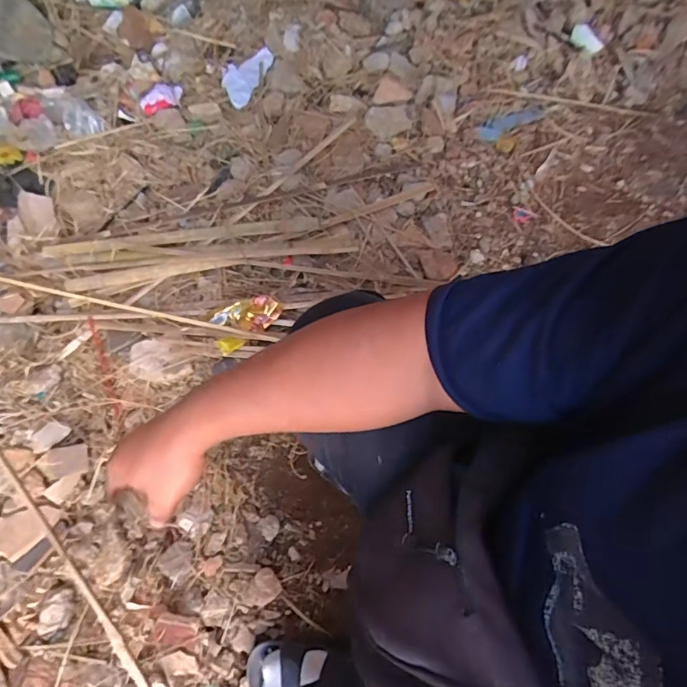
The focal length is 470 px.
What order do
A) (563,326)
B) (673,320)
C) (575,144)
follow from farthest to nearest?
(575,144) → (563,326) → (673,320)

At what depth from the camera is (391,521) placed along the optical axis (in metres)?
0.395

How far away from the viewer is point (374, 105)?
42.40 inches

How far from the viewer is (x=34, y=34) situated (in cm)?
123.7

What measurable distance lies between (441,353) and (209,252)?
72.6 cm

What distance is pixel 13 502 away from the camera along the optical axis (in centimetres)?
76.2

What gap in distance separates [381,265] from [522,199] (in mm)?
362

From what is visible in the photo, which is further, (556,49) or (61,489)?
(556,49)

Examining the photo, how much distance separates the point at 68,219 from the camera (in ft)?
3.417

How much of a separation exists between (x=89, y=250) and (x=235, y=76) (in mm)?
549

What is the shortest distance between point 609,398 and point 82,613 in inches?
31.40

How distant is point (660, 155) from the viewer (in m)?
1.089

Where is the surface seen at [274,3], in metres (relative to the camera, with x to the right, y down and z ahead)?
(-0.194, -0.949, 1.317)

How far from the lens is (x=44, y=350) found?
0.899 meters

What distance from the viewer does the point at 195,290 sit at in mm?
943

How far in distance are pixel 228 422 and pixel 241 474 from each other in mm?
455

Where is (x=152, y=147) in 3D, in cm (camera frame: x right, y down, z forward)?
(-44.1, -45.1, 108.7)

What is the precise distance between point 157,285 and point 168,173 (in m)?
0.305

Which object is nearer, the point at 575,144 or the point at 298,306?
the point at 298,306

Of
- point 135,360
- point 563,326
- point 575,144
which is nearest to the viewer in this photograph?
point 563,326

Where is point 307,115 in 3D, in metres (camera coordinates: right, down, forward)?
(-0.085, -0.537, 1.111)

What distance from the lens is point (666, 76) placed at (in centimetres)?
120.4
